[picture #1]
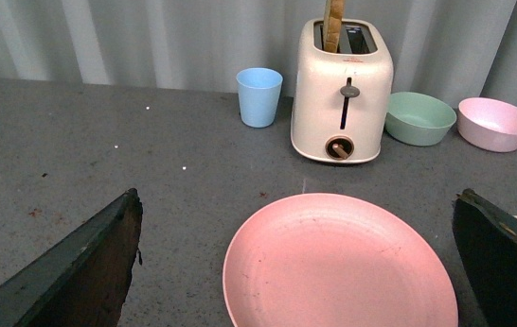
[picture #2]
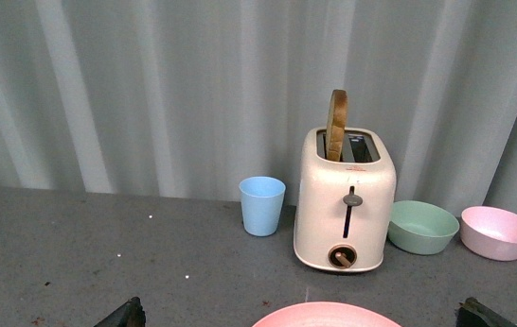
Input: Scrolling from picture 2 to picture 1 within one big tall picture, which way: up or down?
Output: down
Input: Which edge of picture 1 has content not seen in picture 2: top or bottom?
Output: bottom
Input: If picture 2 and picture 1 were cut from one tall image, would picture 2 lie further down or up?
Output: up
